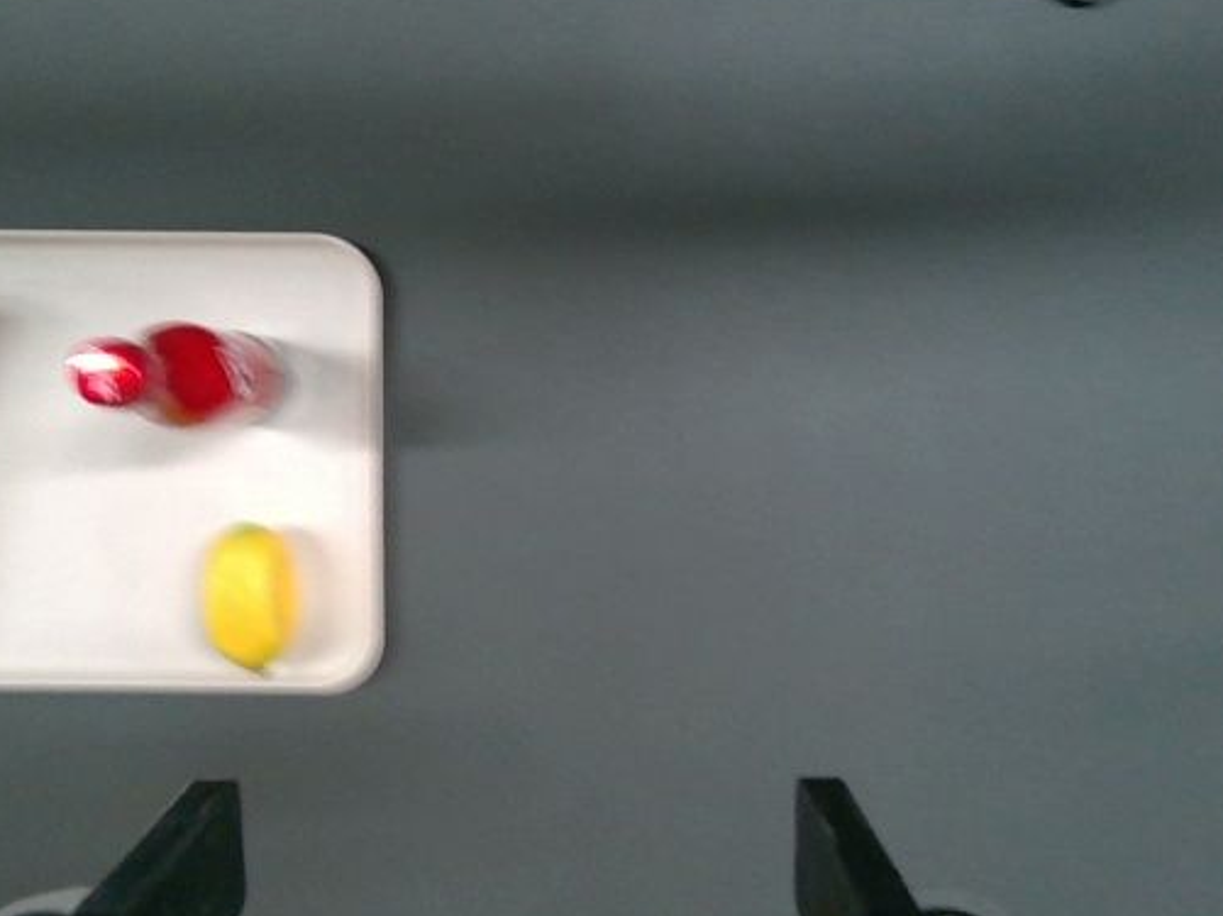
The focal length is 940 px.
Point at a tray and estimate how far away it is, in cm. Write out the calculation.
Location: (50, 526)
Opposite edges: (76, 688), (81, 233)
Apparent size = sqrt((81 - 76)^2 + (688 - 233)^2) = 455 px
True size: about 26.8 cm
Distance from the camera = focal length * true size / apparent size = 940 * 26.8 / 455 = 55.4 cm
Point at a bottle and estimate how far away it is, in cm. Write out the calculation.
Location: (191, 374)
Opposite edges: (175, 323), (175, 426)
Apparent size = 426 - 323 = 103 px
True size: about 4.9 cm
Distance from the camera = focal length * true size / apparent size = 940 * 4.9 / 103 = 44.7 cm
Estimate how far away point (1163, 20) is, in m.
0.56
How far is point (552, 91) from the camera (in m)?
0.55
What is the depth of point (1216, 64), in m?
0.56
